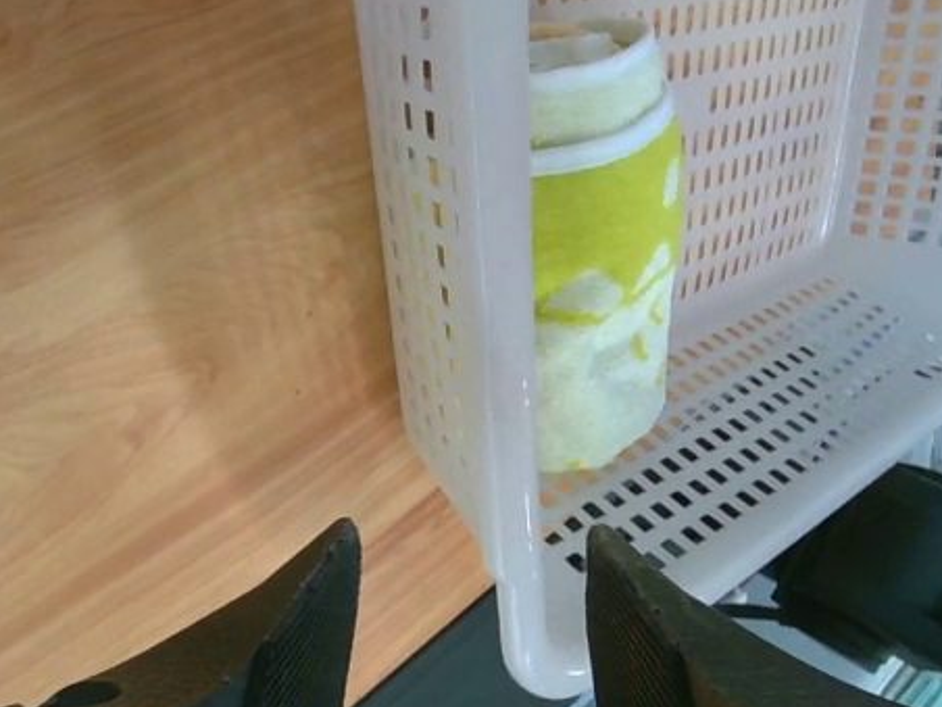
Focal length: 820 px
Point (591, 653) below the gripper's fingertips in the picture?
Yes.
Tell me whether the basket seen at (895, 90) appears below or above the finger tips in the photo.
The basket seen at (895, 90) appears above the finger tips in the photo.
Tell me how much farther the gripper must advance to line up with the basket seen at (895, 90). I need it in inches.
The basket seen at (895, 90) is 11.6 inches ahead.
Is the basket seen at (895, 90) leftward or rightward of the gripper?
The answer is right.
